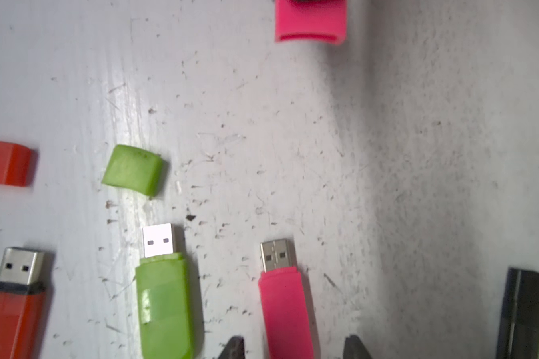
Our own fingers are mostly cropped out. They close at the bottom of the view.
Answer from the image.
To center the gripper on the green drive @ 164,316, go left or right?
Left.

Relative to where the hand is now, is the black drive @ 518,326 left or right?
Right.

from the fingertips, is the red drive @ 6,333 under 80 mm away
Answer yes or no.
No.

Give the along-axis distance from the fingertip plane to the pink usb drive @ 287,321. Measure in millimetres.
17 mm.

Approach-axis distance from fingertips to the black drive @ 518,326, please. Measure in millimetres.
25 mm.

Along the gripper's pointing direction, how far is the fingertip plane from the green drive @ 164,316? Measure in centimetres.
1.3 cm.

